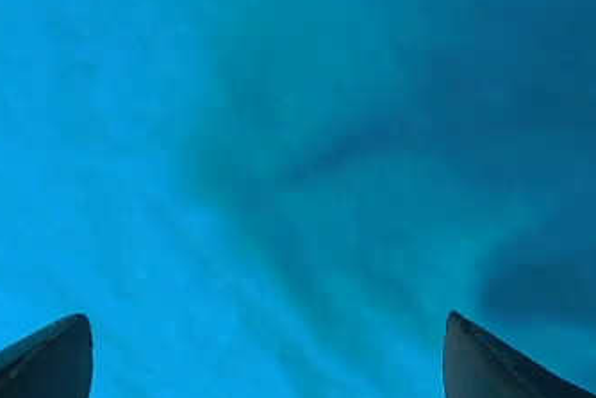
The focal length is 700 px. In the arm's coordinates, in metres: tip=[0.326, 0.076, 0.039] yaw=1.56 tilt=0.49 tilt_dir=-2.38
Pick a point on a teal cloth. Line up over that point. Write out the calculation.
Teal cloth: pixel (261, 97)
Spot straight below the gripper: (309, 268)
Error right in the image ≈ -0.010 m
Error up in the image ≈ 0.042 m
Image right, in the arm's axes = (cos(yaw), sin(yaw)) = (cos(1.56), sin(1.56)) = (0.011, 1.000)
Image up, in the arm's axes = (-sin(yaw), cos(yaw)) = (-1.000, 0.011)
Move = error right · image right + error up · image up = -0.010 · (0.011, 1.000) + 0.042 · (-1.000, 0.011) = (-0.042, -0.010) m
Target = tip + move = (0.326, 0.076) + (-0.042, -0.010) = (0.284, 0.066) m
Length of the move = √((-0.042)² + (-0.010)²) = 0.043 m
Already lined up (within 0.02 m)? 0.043 ≥ 0.02, so no
